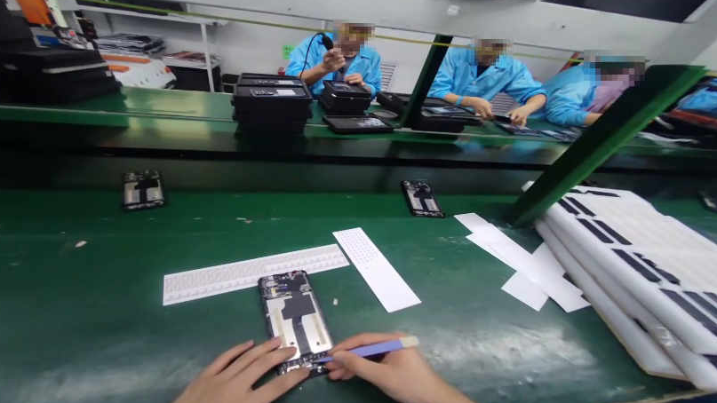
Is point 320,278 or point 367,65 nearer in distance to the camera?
point 320,278

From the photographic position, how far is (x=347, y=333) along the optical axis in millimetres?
374

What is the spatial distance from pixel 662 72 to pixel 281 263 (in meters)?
0.613

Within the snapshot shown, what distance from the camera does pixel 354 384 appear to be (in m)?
0.331

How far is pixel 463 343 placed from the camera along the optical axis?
0.407m

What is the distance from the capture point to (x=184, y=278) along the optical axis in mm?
389

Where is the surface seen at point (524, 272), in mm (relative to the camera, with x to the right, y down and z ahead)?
(294, 169, 554)

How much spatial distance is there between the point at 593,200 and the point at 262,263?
2.340 ft

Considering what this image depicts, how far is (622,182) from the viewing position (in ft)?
6.716

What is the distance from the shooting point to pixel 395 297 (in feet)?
1.445

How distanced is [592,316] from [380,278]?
0.345 m

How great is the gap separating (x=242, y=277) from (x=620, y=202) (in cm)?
81.9

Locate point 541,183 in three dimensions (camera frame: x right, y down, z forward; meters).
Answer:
(0.350, -0.048, 0.594)

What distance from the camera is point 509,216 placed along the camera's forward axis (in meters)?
0.692

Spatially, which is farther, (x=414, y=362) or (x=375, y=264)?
(x=375, y=264)

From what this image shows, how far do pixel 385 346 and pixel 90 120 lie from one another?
1.239 m

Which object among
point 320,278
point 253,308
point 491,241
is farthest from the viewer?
point 491,241

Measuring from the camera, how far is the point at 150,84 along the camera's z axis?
121.4 cm

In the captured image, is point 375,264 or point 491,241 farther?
point 491,241

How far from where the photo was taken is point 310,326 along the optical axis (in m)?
0.371

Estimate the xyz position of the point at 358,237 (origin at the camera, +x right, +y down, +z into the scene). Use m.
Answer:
(-0.003, 0.090, 0.533)

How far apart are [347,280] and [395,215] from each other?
9.30 inches

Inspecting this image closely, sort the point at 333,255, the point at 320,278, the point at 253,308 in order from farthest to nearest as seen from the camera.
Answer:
the point at 333,255, the point at 320,278, the point at 253,308
